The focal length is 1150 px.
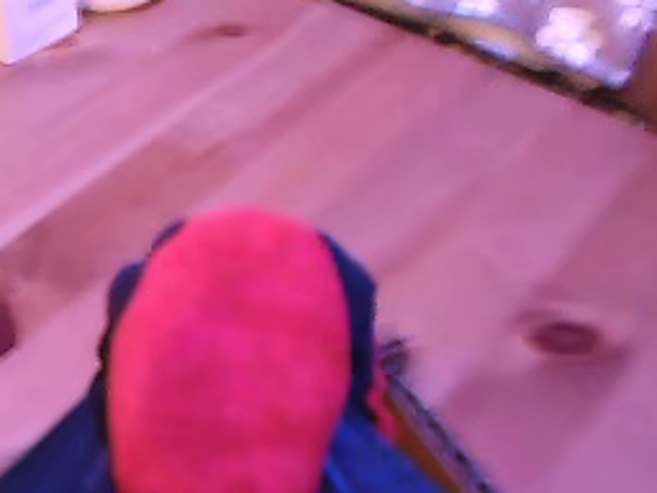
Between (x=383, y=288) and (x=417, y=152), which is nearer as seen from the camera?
(x=383, y=288)

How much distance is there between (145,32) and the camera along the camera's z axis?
2.022ft

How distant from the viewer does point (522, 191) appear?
54.8 cm

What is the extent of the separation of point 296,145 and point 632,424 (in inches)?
7.71

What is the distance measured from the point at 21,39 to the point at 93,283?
0.560 ft

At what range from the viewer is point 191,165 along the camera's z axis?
0.537 meters

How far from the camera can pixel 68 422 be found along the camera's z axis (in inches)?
4.36

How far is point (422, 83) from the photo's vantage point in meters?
0.605

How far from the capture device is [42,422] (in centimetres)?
42.3

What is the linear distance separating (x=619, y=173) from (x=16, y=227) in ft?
0.921

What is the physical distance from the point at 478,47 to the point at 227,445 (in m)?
0.581

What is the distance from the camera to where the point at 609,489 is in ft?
1.427

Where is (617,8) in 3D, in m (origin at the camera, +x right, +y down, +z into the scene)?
(0.146, -0.122, 0.610)

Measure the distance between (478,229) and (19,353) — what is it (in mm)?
208

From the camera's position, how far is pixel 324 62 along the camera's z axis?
2.001 feet

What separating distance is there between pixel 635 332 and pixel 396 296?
0.094 m

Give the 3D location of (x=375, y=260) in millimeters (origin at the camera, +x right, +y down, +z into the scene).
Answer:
(20, 6, 505)

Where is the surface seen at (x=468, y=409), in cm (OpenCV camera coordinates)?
(5.1, 6.0, 45.2)

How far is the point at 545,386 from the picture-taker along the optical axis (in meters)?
0.465
